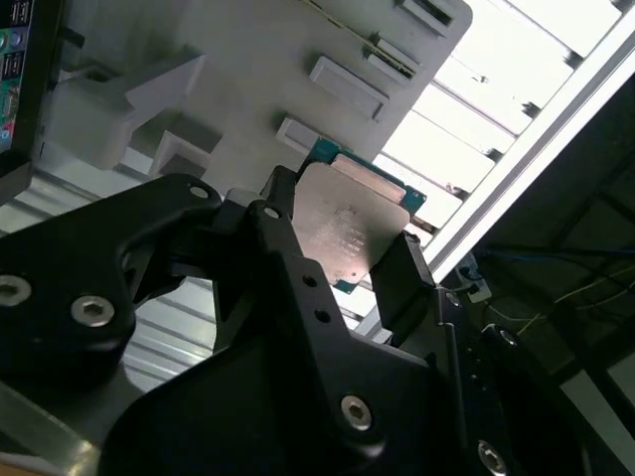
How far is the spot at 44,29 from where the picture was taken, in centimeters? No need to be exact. The depth is 26 cm.
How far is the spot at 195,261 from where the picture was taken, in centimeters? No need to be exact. The depth is 10 cm.
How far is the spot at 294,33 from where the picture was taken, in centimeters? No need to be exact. The depth is 26 cm.
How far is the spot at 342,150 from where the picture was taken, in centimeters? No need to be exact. The depth is 13 cm.
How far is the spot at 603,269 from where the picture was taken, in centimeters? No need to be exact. The depth is 133 cm.
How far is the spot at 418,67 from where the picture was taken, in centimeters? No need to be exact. The depth is 25 cm.
